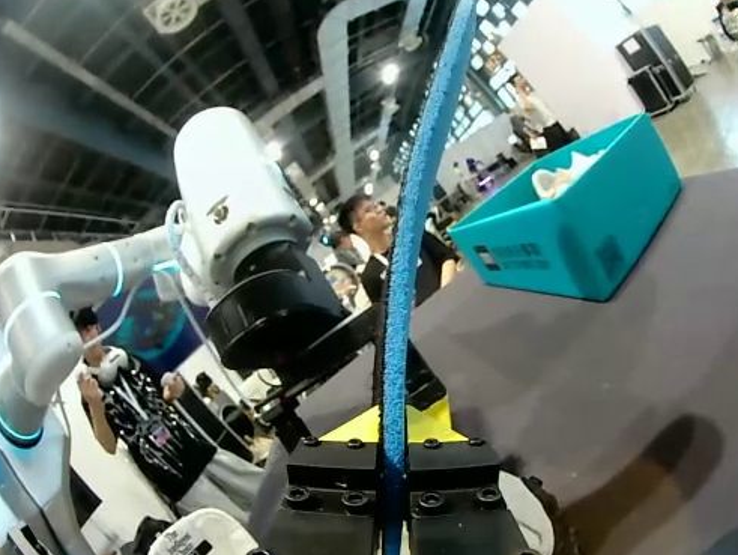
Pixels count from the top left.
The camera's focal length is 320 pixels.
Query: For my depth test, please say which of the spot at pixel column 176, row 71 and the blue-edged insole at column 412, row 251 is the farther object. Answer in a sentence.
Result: Of the spot at pixel column 176, row 71 and the blue-edged insole at column 412, row 251, the one farther from the camera is the spot at pixel column 176, row 71.
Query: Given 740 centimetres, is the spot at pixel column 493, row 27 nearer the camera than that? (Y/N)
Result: Y
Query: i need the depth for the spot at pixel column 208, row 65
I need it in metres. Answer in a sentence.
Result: From where the picture was taken, the spot at pixel column 208, row 65 is about 3.901 metres away.
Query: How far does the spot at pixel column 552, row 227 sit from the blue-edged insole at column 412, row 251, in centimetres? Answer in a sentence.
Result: The blue-edged insole at column 412, row 251 and the spot at pixel column 552, row 227 sit about 31.2 centimetres from each other.
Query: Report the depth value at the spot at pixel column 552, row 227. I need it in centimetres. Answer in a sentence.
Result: Along the camera's viewing axis, the spot at pixel column 552, row 227 is 31.4 centimetres out.
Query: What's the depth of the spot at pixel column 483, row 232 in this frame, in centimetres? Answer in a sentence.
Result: The spot at pixel column 483, row 232 sits 49.3 centimetres from the camera.
